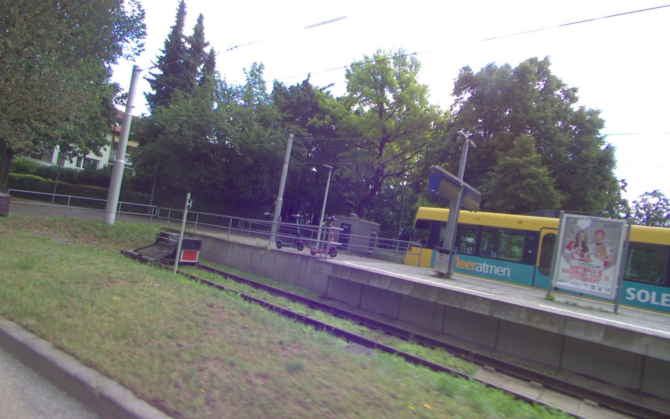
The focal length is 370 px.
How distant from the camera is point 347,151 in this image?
38.7 meters

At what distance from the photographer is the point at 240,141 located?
2301 centimetres

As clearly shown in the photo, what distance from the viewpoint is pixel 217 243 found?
14476 millimetres

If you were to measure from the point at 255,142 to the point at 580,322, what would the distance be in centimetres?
2161

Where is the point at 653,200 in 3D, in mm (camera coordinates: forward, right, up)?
(69878, 60331, 1618)

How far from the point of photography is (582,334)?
21.0ft

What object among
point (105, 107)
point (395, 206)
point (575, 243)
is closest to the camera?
point (575, 243)

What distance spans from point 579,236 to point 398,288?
492 cm

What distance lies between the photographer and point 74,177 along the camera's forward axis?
26.5 metres

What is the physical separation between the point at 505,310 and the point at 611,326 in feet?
5.54

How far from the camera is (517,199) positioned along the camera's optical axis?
19.3 metres

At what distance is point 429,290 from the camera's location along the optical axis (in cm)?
821

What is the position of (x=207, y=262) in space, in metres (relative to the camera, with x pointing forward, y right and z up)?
(14.10, -4.91, -1.98)

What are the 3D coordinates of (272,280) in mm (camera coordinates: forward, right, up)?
(11901, -2048, -2235)

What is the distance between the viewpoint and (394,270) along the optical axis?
1088cm

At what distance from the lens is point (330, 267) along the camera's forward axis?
10035 millimetres

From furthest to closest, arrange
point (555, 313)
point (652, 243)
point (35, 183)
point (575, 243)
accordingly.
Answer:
point (35, 183) → point (652, 243) → point (575, 243) → point (555, 313)

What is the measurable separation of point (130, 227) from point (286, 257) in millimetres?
8435

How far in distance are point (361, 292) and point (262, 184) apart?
19733 millimetres

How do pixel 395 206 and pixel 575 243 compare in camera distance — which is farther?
pixel 395 206

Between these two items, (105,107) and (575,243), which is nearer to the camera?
(575,243)

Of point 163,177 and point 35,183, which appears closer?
point 163,177

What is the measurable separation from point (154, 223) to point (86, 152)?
4.93m
